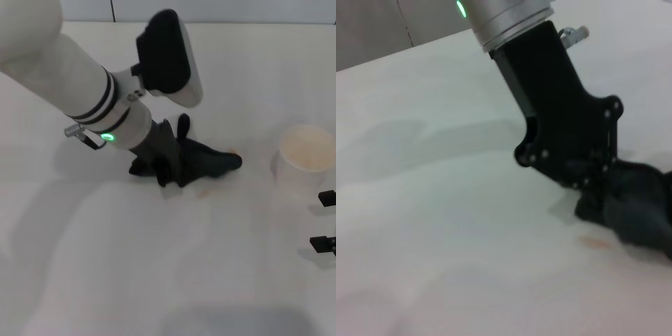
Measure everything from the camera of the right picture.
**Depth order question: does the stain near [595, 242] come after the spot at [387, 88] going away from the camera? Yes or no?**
No

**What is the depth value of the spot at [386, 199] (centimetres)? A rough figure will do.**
The camera is 42 centimetres from the spot at [386, 199].

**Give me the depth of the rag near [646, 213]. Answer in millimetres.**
Close to 289 millimetres.

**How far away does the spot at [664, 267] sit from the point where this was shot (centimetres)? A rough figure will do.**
About 30 centimetres from the camera.

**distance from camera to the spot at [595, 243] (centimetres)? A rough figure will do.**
It's about 33 centimetres away.

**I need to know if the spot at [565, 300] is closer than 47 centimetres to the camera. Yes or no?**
Yes

